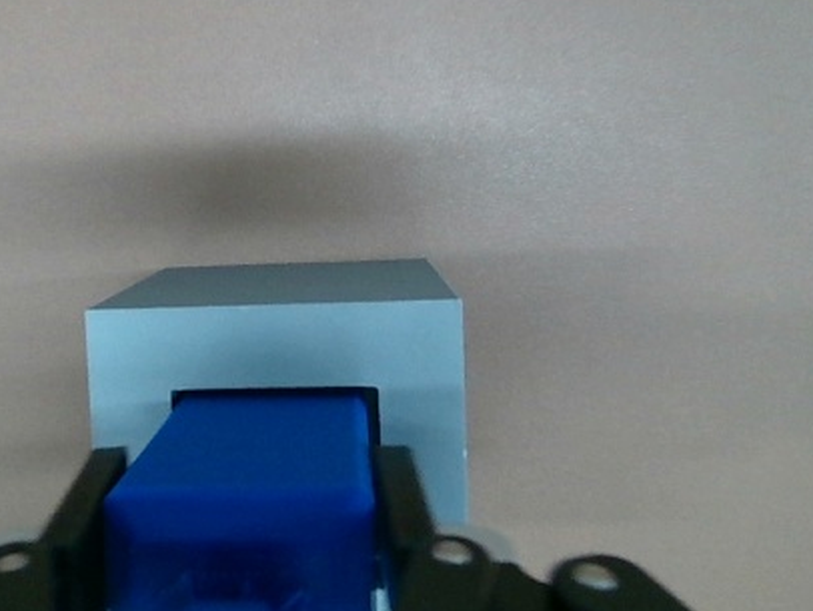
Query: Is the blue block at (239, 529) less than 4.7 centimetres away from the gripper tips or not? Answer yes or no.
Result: Yes.
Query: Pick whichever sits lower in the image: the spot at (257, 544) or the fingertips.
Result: The spot at (257, 544).
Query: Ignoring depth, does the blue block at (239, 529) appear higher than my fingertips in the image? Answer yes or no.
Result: No.
